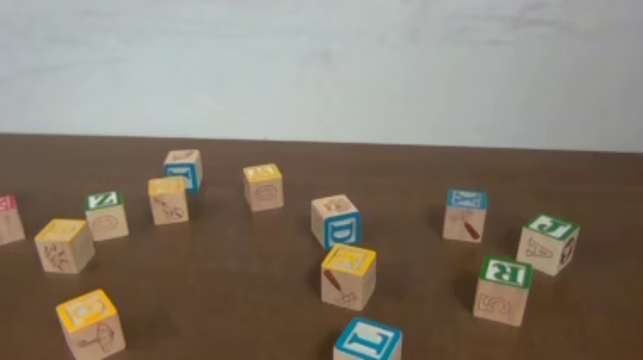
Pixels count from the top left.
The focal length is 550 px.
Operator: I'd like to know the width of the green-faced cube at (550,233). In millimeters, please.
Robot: Looks like 42 mm.
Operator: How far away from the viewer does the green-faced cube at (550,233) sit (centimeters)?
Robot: Somewhere near 41.1 cm.
